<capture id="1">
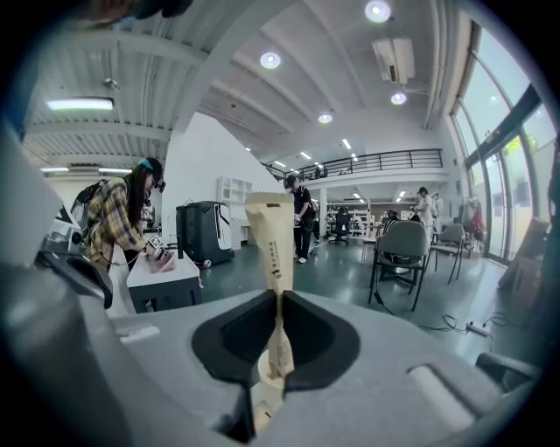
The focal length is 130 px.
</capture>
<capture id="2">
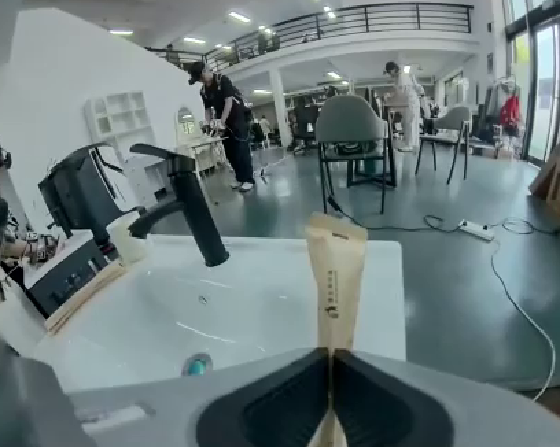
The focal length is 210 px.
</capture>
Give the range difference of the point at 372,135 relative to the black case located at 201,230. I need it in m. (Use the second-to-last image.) Approx. 2.64 metres.
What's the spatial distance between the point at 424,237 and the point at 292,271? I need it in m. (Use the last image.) Approx. 1.07 metres.
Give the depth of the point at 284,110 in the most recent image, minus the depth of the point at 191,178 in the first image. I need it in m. 3.18 metres.
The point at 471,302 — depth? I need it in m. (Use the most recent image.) Approx. 0.55 metres.
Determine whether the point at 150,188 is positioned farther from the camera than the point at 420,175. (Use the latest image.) Yes.
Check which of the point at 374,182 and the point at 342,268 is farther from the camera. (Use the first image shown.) The point at 374,182.
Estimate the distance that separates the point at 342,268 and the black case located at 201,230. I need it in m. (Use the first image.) Approx. 2.32 metres.
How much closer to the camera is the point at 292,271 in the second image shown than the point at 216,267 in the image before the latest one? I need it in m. 1.68 metres.
